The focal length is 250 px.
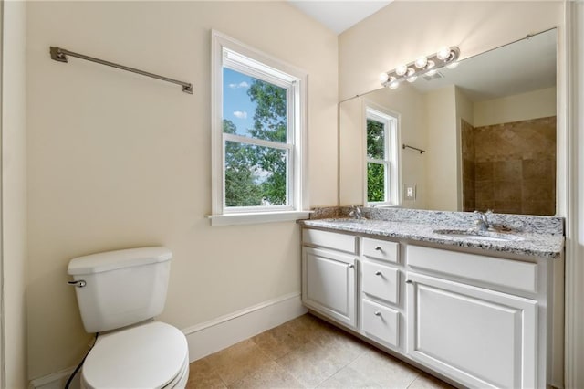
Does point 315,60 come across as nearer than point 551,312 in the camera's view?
No

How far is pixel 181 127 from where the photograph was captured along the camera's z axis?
5.03 feet

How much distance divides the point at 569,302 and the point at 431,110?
1419mm

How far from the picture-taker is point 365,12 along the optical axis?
2193 millimetres

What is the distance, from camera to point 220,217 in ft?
5.39

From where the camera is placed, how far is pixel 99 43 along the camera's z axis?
1.29m

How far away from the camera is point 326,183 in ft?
7.72

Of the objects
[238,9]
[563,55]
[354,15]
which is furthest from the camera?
[354,15]

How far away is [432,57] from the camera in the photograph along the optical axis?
184 centimetres

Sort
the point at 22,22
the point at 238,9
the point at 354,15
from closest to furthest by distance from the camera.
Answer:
the point at 22,22 < the point at 238,9 < the point at 354,15

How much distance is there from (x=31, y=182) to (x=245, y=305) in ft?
4.60

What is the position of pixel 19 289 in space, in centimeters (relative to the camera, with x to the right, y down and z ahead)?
(-109, 38, 100)

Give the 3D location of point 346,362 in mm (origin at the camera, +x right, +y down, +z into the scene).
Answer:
(342, 1056, 1577)

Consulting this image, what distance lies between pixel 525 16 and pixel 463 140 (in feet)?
2.45

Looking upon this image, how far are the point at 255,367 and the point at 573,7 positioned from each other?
2.64m

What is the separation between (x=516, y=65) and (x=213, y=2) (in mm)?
1983

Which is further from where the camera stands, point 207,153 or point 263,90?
point 263,90

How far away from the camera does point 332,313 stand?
1.89 meters

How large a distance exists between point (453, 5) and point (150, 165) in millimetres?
2290

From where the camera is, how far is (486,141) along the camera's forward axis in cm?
168

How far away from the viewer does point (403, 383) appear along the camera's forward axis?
1.40 meters

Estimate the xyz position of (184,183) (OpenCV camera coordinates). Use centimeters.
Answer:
(-67, -7, 155)

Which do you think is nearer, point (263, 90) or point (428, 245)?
point (428, 245)
